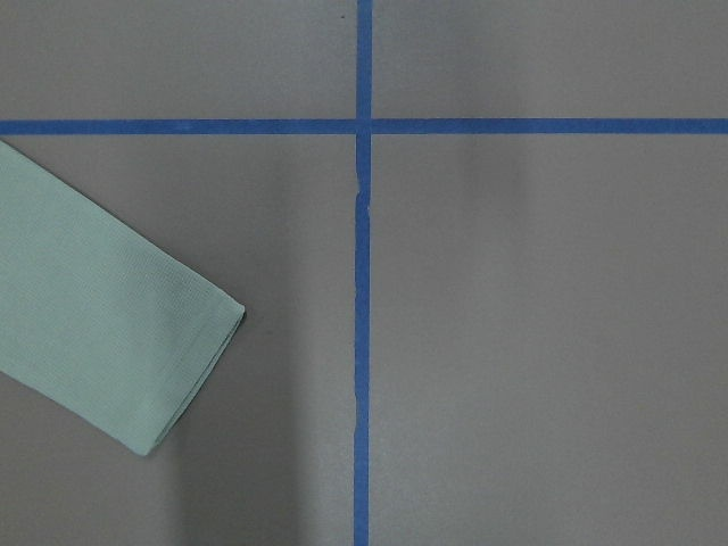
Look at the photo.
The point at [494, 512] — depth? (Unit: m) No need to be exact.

0.36 meters

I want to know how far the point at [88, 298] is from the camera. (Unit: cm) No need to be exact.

36 centimeters

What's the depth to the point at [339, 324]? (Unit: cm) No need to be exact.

36 centimeters

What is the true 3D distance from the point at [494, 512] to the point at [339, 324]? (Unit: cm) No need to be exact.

17 centimeters

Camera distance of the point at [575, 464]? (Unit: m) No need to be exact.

0.36 meters

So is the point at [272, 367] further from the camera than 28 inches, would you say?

nope

